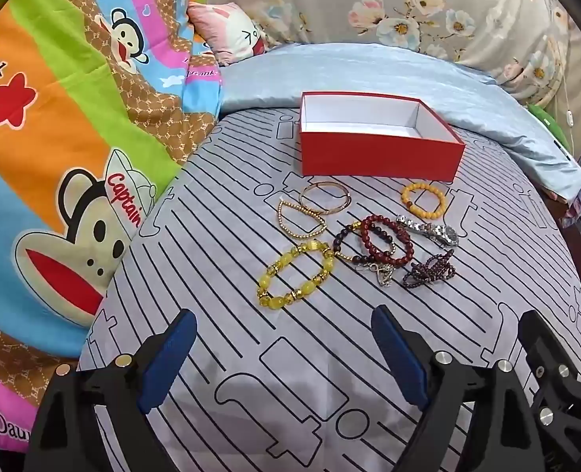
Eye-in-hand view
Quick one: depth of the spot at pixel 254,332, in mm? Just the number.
194
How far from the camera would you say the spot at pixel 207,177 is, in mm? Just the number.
334
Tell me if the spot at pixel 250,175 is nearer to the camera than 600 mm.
Yes.
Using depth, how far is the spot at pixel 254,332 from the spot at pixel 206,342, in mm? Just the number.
45
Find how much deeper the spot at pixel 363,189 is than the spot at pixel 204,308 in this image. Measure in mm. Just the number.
87
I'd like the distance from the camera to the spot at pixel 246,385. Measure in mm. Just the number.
163
